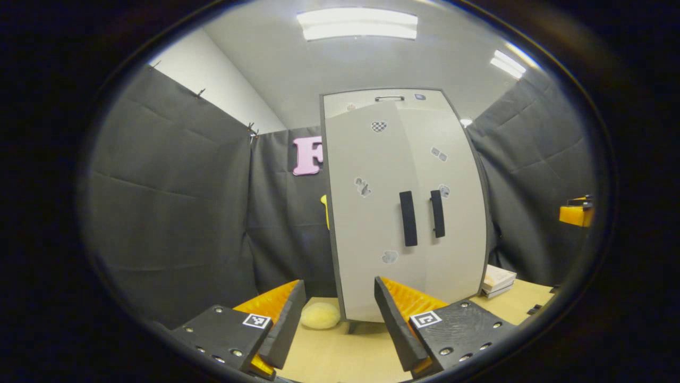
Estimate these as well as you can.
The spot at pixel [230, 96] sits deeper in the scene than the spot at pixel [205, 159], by 0.56 m.
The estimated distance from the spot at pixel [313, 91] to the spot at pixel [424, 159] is 2.35 m.
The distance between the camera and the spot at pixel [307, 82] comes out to 1.84 m.
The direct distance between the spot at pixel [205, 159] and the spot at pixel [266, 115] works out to 1.80 m.
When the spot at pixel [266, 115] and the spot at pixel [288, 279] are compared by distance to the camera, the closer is the spot at pixel [288, 279].
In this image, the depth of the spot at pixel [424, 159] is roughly 0.45 m.
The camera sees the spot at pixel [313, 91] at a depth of 2.05 m.
